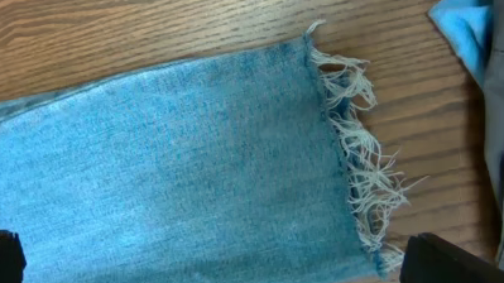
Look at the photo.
The along-axis distance from the fingertips to the denim located at x=163, y=173 works out to 5.2in.
To be in line with the denim located at x=163, y=173, the fingertips should slide 1.2in left.
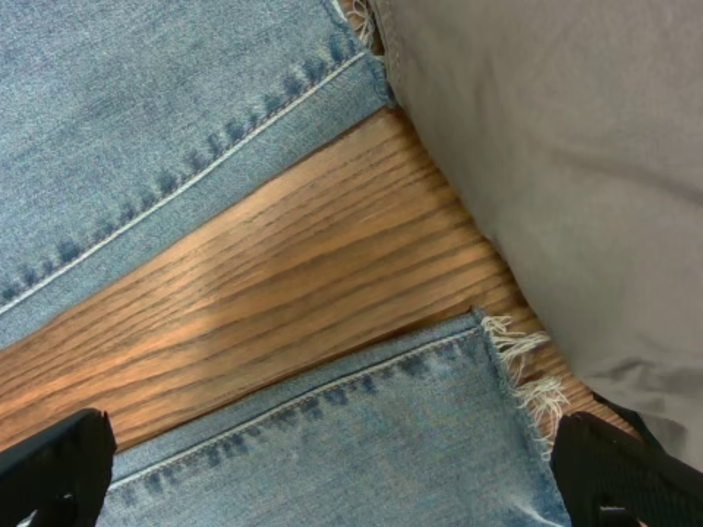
The along-axis distance from the fingertips to the light-blue denim jeans located at x=390, y=439 works out to 3.2in.
To be in line with the light-blue denim jeans located at x=390, y=439, the fingertips should slide 1.0in right.
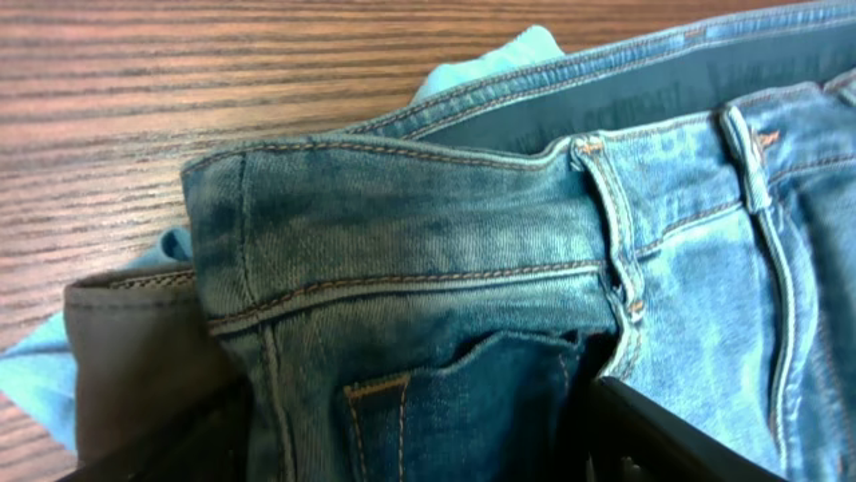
The along-axis distance from the fingertips to the light-blue denim jeans located at x=598, y=202 works out to 1.4in.
To be in line with the pocket located at x=456, y=422, the fingertips should slide 0.3in right.
